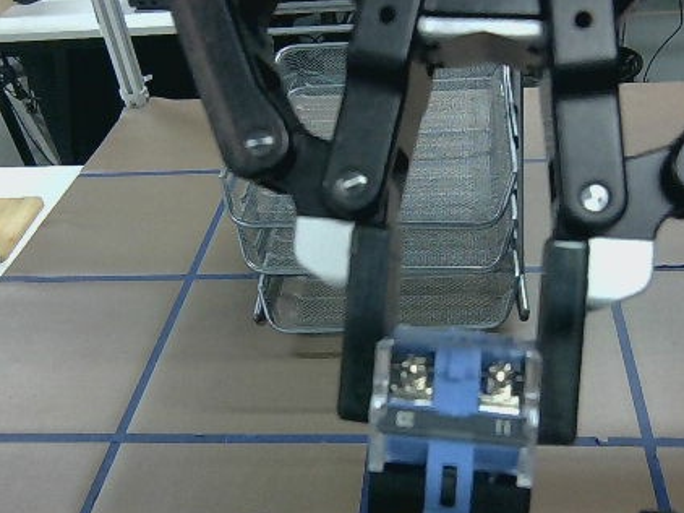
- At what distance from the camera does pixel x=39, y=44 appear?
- 195.9 centimeters
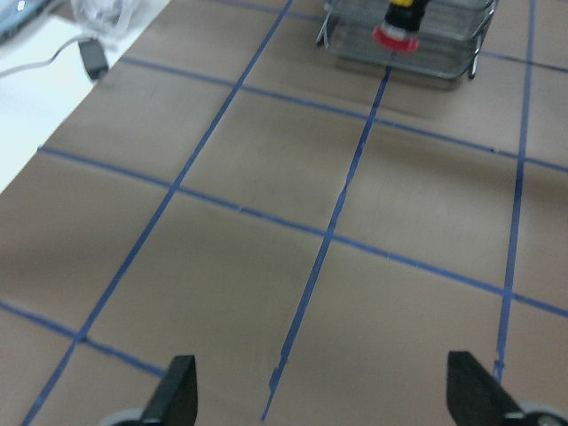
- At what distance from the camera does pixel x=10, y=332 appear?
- 46.9 centimeters
